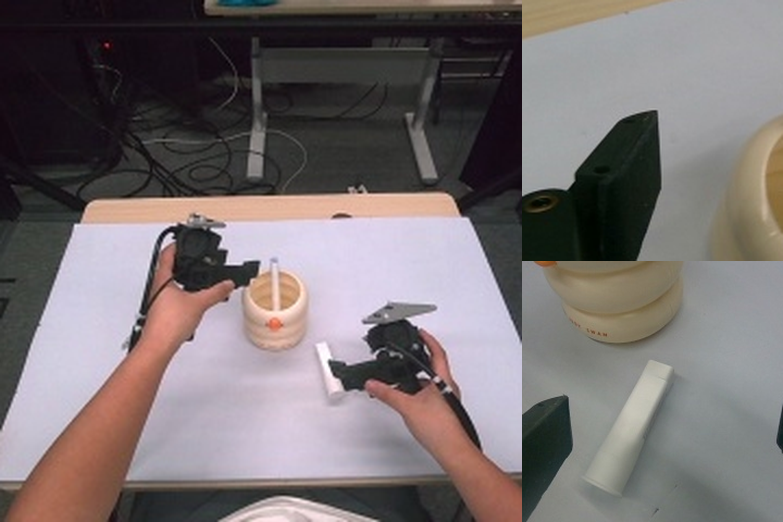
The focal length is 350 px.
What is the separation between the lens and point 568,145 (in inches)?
10.63

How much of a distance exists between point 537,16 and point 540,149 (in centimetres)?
16.4

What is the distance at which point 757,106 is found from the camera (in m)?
0.282

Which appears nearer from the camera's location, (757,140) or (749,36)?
(757,140)

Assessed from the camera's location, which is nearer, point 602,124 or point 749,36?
point 602,124

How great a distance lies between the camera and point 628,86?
0.298m

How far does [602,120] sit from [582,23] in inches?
5.25

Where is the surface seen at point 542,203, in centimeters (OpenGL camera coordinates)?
(-2.2, -1.5, -8.1)

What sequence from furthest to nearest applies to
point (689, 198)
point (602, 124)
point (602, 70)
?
point (602, 70), point (602, 124), point (689, 198)

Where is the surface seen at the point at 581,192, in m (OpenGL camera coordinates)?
(-0.015, -0.013, -0.081)

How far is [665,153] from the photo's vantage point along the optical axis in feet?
0.861

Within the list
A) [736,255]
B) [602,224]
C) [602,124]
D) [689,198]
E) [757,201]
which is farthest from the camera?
[602,124]

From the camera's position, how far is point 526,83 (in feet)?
0.993

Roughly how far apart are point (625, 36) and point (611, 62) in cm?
3.3

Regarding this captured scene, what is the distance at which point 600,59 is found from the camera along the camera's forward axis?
1.032 ft

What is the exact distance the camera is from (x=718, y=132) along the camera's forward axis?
0.886ft

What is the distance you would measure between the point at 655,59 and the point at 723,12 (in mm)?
92

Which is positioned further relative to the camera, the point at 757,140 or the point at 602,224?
the point at 757,140

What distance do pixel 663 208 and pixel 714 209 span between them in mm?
34

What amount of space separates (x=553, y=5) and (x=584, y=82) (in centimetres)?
12.5

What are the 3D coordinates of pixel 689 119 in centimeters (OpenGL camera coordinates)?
(3.0, 0.9, -27.8)

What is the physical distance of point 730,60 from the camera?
12.21 inches

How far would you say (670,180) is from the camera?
25.0cm
